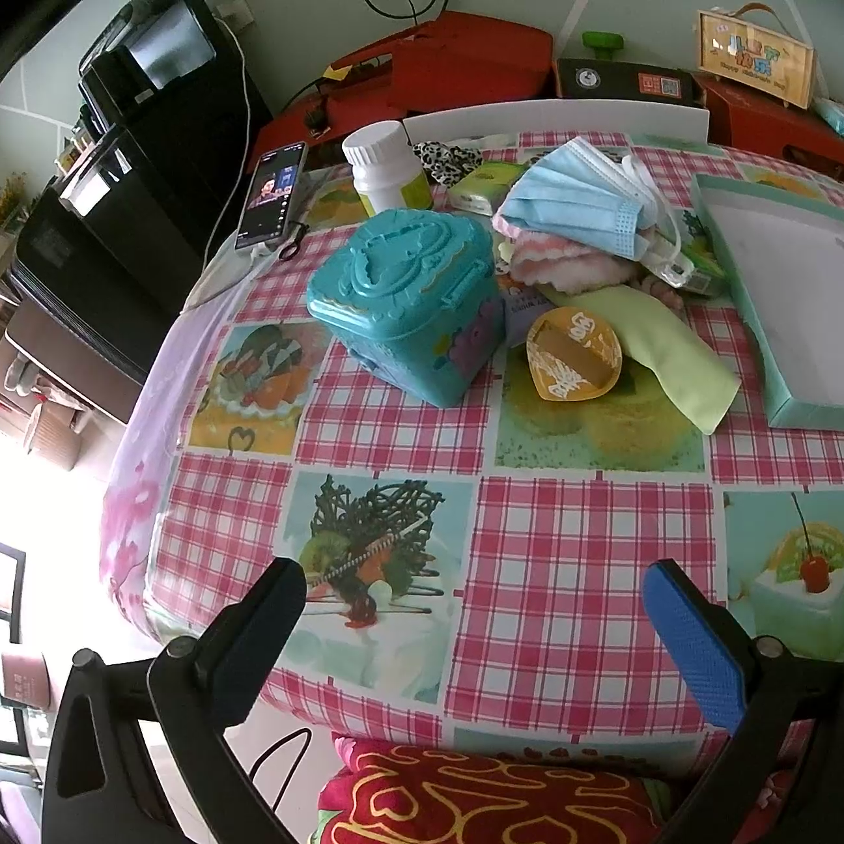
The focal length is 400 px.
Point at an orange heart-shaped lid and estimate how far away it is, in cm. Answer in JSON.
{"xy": [574, 355], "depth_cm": 19.5}
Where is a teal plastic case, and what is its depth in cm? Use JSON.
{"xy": [407, 305], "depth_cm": 15.5}
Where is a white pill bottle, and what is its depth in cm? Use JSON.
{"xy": [385, 170], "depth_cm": 24.7}
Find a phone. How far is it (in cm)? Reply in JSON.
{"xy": [272, 195], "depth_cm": 36.2}
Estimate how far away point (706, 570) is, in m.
0.16
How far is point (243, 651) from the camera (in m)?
0.07
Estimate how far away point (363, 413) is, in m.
0.24
